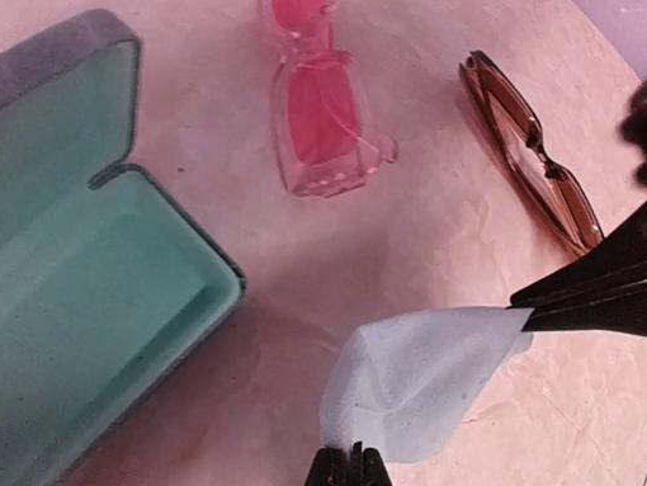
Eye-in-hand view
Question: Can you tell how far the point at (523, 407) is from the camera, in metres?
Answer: Relative to the camera, the point at (523, 407) sits at a depth of 0.198 m.

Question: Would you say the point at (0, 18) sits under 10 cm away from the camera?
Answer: No

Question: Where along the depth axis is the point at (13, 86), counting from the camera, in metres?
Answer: From where the picture was taken, the point at (13, 86) is about 0.079 m away.

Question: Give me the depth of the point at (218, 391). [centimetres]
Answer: Looking through the camera, the point at (218, 391) is about 15.3 cm away.

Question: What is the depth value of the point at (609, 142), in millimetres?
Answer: From the lens, the point at (609, 142) is about 319 mm away.

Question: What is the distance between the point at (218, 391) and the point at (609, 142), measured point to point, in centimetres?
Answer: Straight-line distance, the point at (218, 391) to the point at (609, 142): 35.3 cm.

